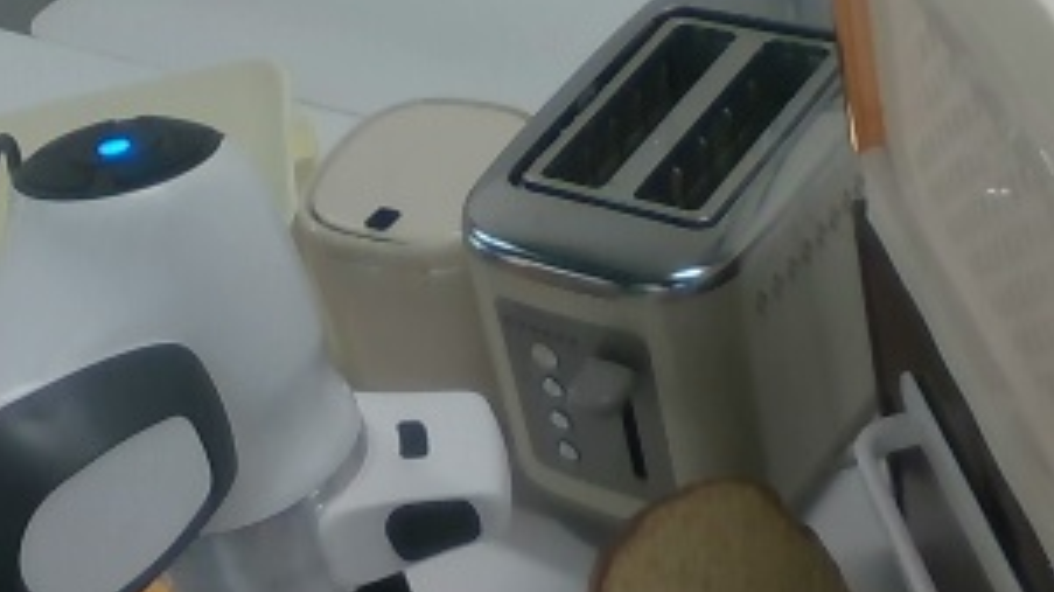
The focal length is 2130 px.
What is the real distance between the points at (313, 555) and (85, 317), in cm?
13.0
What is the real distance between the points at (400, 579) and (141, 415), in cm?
17.0
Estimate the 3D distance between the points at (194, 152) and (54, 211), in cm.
4.9
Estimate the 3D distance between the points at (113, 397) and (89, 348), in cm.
1.7
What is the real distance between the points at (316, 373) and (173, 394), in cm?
7.5
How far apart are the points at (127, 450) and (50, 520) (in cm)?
3.1
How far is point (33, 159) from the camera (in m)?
0.693
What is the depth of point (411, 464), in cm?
73.8
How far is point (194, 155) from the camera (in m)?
0.677
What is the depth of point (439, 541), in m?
0.735
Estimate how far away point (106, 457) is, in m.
0.638
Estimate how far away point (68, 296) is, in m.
0.655
